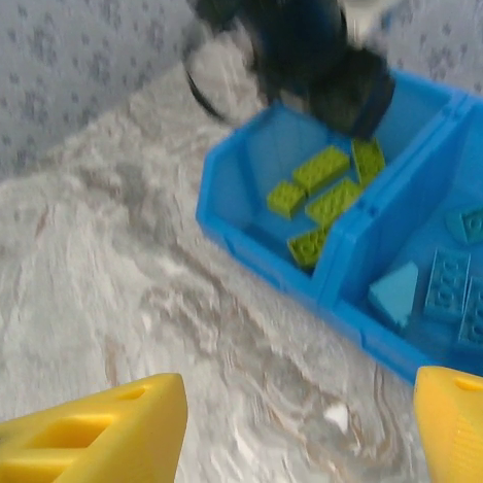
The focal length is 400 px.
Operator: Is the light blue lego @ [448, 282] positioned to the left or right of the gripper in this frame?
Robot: right
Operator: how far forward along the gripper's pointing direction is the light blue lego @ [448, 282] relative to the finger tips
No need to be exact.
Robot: 24 centimetres
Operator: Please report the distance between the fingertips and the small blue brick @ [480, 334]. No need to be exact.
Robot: 29 centimetres
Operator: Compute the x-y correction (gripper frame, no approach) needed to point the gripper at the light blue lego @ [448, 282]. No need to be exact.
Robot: right by 14 centimetres, down by 12 centimetres
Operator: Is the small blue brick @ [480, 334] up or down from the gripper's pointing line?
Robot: down
